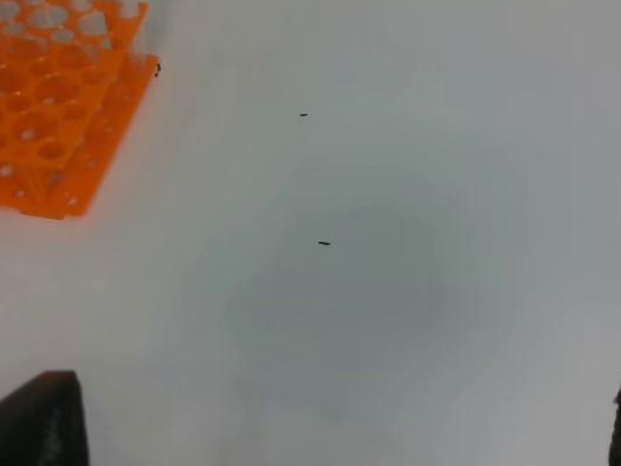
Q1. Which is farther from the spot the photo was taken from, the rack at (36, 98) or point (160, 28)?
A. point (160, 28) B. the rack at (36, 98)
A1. A. point (160, 28)

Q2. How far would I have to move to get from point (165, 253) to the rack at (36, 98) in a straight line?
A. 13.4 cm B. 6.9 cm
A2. A. 13.4 cm

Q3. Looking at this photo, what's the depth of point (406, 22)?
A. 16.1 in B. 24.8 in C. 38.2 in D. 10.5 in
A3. B. 24.8 in

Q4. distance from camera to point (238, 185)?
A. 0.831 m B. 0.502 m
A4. B. 0.502 m

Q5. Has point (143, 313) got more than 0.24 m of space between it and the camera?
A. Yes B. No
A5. A. Yes

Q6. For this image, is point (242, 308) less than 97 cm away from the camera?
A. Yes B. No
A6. A. Yes

